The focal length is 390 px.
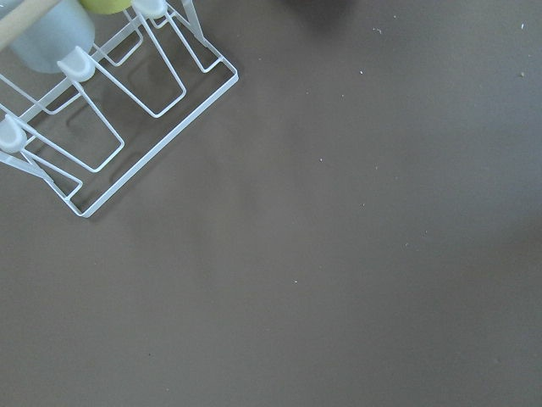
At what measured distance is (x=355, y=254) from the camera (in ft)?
1.35

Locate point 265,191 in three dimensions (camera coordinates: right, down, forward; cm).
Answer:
(-0.6, -1.6, 42.2)

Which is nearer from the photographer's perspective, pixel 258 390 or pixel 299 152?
pixel 258 390

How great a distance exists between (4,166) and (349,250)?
0.38 metres

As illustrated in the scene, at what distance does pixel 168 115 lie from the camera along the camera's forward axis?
17.14 inches

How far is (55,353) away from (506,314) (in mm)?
459

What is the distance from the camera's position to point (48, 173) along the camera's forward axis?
427 mm

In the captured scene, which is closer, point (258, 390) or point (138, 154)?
point (258, 390)

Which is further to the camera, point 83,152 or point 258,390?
point 83,152

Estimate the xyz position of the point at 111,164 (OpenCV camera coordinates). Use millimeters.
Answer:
(-174, -45, 428)

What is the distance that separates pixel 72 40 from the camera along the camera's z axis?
13.43 inches

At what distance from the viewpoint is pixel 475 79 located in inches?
17.30

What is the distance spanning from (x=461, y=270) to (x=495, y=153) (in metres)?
0.13

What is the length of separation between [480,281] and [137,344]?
35.7 cm

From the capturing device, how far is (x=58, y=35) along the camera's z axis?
1.083ft

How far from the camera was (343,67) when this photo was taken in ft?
1.45

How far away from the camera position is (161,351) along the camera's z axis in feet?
1.30

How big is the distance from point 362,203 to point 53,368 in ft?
1.17

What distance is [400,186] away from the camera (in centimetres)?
42.1

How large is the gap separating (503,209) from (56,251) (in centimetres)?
47.4

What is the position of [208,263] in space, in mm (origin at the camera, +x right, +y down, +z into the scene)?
(-65, 60, 410)
